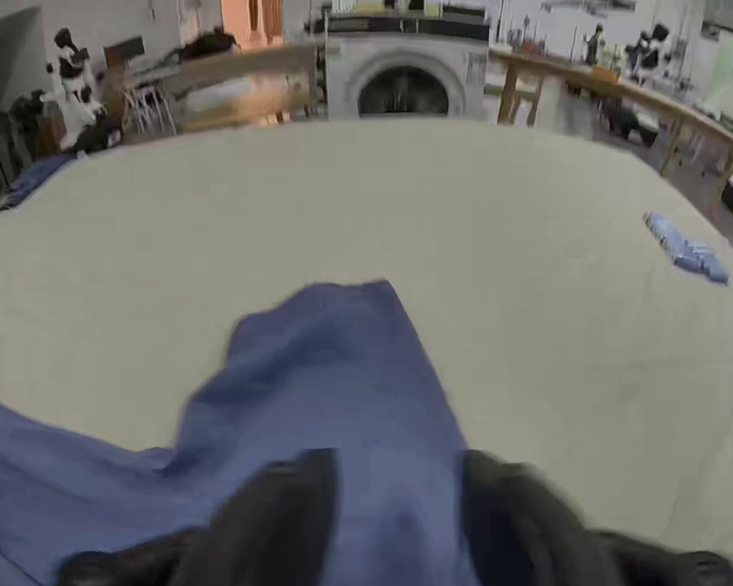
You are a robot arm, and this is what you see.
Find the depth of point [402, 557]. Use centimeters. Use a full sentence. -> Measured from the camera, point [402, 557] is 14.0cm away.
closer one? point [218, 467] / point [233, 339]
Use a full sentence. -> Between point [218, 467] and point [233, 339], the lens is nearest to point [218, 467].
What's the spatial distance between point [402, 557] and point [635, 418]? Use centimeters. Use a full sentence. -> distance from point [402, 557] to point [635, 418] is roughly 20.9cm
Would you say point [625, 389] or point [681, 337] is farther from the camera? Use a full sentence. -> Between point [625, 389] and point [681, 337], the one lying at greater depth is point [681, 337].
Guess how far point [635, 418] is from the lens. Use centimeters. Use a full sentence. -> In camera coordinates, point [635, 418] has a depth of 19.3cm.
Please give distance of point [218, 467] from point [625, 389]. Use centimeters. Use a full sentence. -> The real-world distance between point [218, 467] and point [625, 389] is approximately 31.4cm.
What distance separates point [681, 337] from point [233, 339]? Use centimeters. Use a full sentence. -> distance from point [681, 337] to point [233, 339] is roughly 44.2cm
